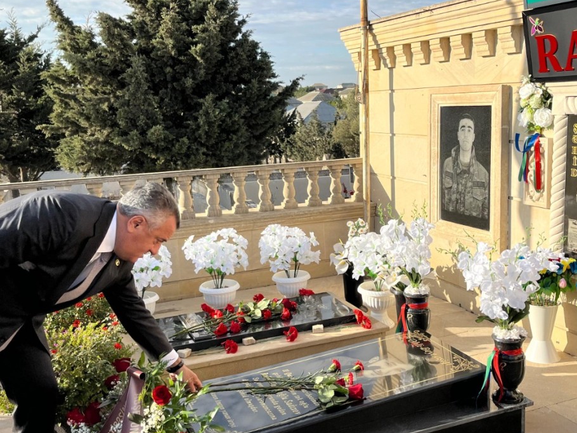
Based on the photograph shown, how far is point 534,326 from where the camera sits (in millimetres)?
5880

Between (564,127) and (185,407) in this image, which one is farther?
(564,127)

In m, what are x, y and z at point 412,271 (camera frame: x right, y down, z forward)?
(1.18, 0.52, 5.85)

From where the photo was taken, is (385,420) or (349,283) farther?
(349,283)

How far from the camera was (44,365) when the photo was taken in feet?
11.3

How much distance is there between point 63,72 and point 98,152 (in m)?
2.92

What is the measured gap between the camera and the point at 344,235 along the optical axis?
30.6 feet

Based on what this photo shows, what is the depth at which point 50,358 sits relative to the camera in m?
3.54

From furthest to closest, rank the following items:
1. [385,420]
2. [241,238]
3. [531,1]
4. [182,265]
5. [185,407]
1. [182,265]
2. [241,238]
3. [531,1]
4. [385,420]
5. [185,407]

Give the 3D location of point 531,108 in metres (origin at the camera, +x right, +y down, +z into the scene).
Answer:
(2.44, -1.09, 6.10)

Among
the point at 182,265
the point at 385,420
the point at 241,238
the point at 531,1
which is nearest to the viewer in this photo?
the point at 385,420

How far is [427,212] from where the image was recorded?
8062 millimetres

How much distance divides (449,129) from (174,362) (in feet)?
15.8

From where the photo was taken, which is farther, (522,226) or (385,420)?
(522,226)

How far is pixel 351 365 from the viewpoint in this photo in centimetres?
479

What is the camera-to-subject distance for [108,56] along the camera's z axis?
769 inches

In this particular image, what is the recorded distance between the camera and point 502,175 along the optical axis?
21.9 ft

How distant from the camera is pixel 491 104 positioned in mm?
6677

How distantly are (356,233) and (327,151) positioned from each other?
747 inches

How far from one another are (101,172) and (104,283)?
18.0m

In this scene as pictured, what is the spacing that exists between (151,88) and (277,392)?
16.7 meters

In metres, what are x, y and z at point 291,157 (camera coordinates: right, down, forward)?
(0.17, -2.56, 26.95)

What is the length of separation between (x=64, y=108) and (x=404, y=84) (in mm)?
15135
